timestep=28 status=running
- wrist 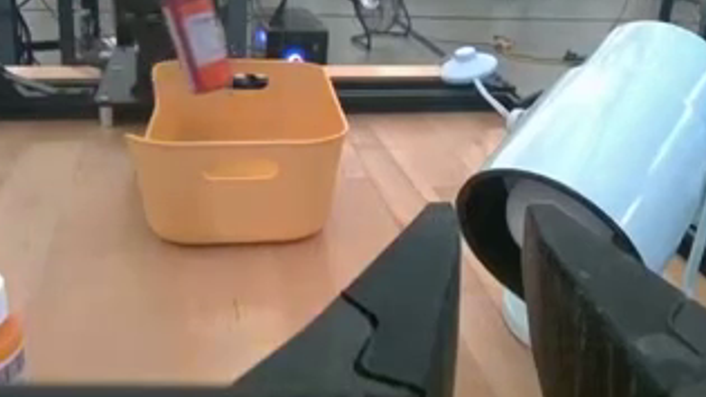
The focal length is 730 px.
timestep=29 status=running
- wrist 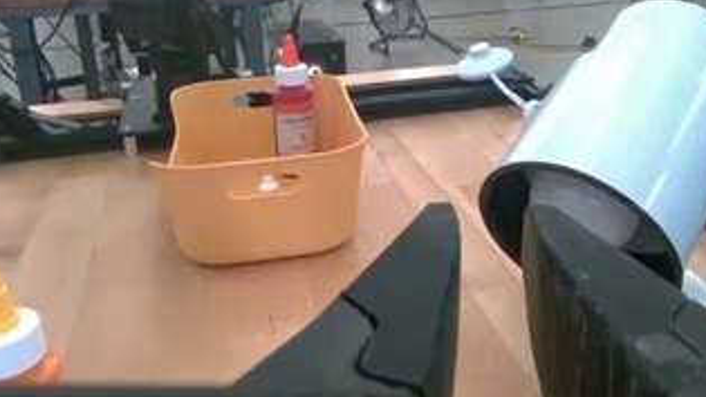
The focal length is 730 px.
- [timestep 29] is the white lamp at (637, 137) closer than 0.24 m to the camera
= No.
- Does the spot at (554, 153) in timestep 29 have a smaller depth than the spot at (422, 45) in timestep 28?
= Yes.
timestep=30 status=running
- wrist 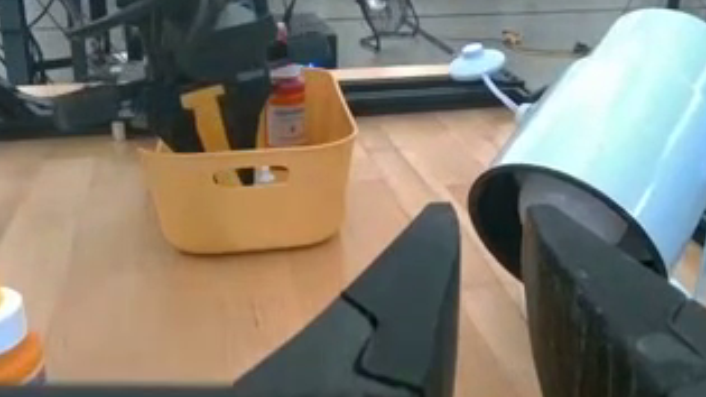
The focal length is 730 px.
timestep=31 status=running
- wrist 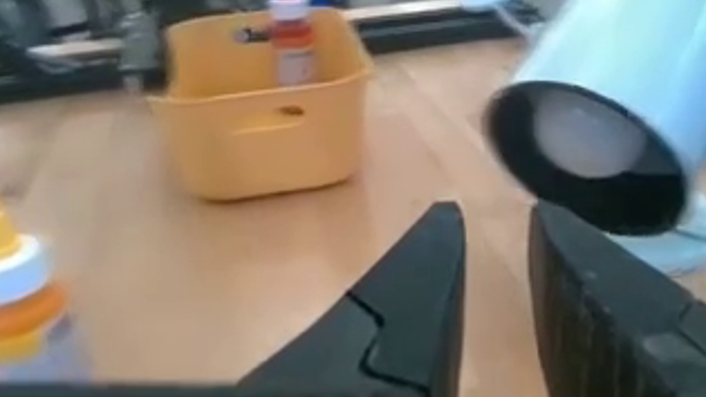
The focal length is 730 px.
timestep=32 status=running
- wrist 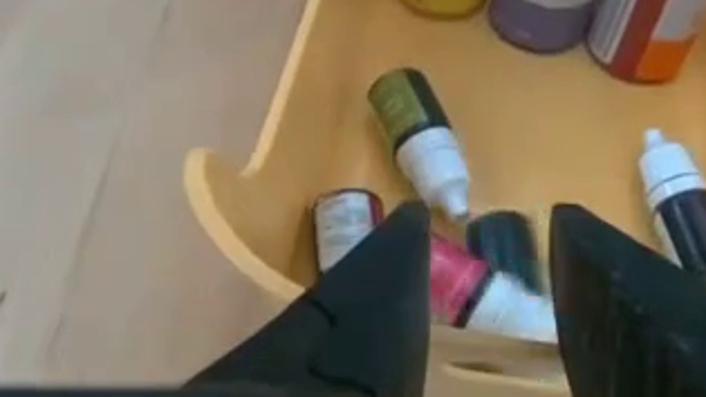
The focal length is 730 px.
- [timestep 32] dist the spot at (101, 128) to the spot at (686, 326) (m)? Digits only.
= 0.165
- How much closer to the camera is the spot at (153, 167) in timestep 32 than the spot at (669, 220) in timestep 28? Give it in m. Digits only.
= 0.145
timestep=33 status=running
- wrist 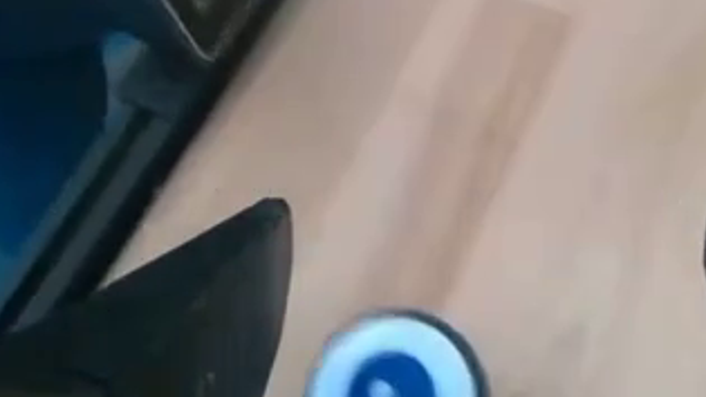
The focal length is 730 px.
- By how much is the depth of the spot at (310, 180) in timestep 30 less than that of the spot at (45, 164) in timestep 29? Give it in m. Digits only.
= 0.216
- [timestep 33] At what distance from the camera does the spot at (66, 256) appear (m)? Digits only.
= 0.221
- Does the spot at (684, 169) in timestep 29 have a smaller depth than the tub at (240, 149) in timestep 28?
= Yes.
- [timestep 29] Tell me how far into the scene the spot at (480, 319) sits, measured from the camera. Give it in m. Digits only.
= 0.422
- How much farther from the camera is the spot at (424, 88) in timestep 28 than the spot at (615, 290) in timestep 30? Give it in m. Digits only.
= 0.725
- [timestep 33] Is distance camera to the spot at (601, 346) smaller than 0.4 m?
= Yes.
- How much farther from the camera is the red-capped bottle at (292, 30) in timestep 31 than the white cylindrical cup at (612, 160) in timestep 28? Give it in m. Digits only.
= 0.229
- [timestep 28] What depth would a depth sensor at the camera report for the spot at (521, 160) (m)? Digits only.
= 0.341
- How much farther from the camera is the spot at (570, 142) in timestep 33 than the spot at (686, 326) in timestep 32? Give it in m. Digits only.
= 0.158
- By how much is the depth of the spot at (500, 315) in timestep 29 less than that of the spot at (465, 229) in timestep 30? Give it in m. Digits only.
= 0.095
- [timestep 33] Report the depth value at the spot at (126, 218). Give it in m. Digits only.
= 0.229
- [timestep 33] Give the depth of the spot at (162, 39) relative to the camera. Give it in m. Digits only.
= 0.211
